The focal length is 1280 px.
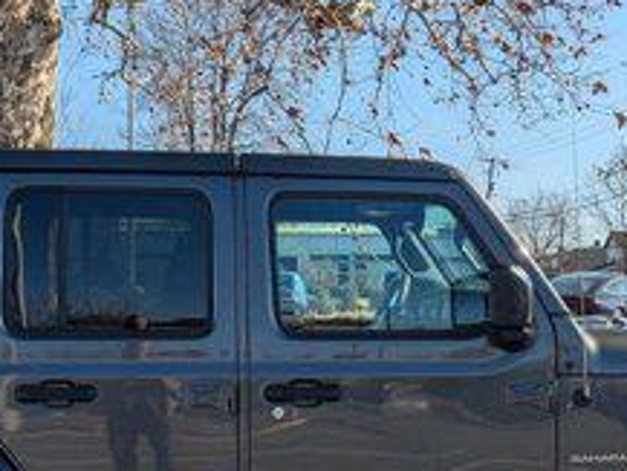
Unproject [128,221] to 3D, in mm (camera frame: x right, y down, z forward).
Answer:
(-647, -49, 4488)

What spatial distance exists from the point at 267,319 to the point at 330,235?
15.7 inches

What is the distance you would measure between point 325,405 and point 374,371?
0.21 metres

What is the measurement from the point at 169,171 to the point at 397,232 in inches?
32.9

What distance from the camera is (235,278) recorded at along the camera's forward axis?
4.45 m

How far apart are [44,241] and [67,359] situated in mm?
432

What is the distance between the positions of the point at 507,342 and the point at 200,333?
3.47 feet

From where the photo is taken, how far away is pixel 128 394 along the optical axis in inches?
169

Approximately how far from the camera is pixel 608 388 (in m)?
4.49

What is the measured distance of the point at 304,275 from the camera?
14.8ft

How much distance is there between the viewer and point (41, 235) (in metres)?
4.43

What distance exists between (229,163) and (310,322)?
2.11 ft

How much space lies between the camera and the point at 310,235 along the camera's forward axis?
4.57 meters

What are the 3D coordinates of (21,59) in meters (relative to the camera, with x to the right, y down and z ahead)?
(-2.14, -1.28, 9.47)

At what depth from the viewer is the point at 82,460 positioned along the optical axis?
426cm

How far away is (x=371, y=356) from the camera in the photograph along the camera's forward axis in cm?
442

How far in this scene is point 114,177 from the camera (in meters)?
4.49

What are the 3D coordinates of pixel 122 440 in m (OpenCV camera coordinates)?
(-0.64, 0.69, 4.27)
